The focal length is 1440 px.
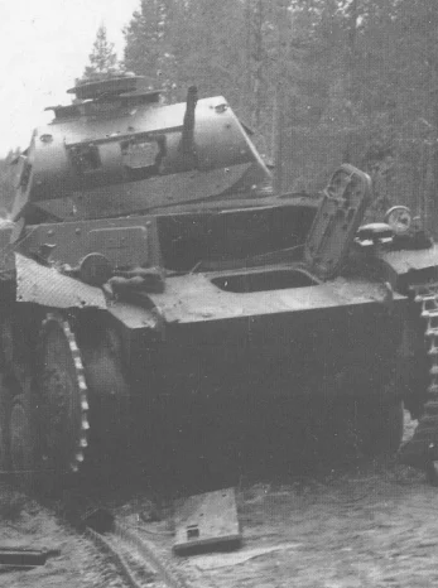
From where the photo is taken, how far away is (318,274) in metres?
8.53

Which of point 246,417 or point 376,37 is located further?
point 376,37

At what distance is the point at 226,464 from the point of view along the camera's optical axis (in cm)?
887

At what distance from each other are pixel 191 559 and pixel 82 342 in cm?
185

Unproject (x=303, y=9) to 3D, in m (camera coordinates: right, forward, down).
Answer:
(2.35, 40.48, -7.93)

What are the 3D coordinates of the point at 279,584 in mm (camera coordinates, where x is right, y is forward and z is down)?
(257, 6074, 1233)

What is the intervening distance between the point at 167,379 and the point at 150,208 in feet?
8.57

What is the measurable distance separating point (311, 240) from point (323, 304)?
34.3 inches

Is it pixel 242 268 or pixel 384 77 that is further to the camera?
pixel 384 77

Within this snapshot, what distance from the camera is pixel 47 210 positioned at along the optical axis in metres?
10.3

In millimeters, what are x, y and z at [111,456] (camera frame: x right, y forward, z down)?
(-630, 8433, 953)

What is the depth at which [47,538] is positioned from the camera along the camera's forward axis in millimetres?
7767

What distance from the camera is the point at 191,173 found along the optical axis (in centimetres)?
1046

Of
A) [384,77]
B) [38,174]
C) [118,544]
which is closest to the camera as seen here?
[118,544]

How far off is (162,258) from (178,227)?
0.88 ft

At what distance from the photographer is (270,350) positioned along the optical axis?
7.94 m

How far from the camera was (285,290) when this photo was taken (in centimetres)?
815

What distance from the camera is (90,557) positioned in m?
7.08

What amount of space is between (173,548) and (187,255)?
2.43 metres

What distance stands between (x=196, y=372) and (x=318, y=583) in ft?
7.04

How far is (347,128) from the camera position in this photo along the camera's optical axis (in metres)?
33.0

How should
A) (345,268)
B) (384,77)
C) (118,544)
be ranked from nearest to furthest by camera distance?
(118,544) → (345,268) → (384,77)
